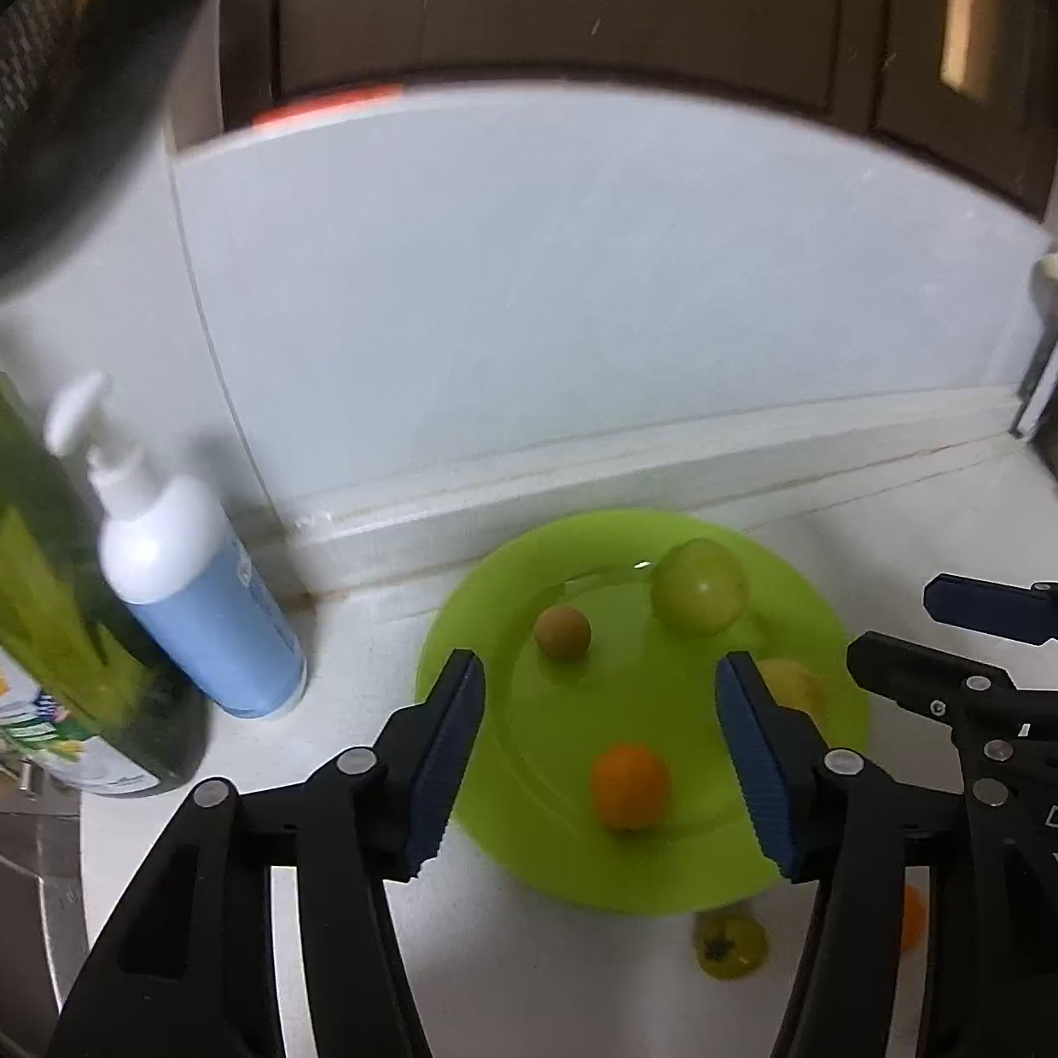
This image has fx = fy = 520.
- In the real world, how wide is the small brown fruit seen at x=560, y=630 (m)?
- 0.03 m
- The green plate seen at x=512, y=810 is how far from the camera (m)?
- 0.19 m
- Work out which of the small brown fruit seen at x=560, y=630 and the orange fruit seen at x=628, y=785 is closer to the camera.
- The orange fruit
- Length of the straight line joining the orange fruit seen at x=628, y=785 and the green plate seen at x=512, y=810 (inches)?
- 2 in
